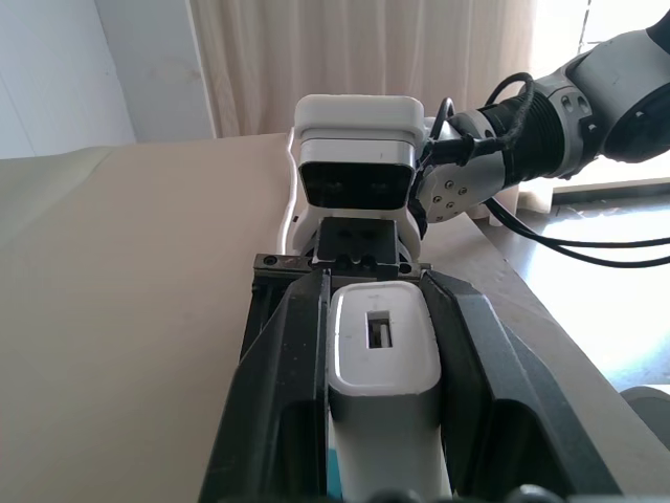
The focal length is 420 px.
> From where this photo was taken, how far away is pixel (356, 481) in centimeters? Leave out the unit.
8.1
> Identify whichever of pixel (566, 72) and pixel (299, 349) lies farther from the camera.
pixel (566, 72)
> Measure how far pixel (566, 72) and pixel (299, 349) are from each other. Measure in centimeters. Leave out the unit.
29.1
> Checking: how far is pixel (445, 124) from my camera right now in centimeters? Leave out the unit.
24.1
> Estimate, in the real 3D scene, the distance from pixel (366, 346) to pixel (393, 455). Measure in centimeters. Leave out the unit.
2.1
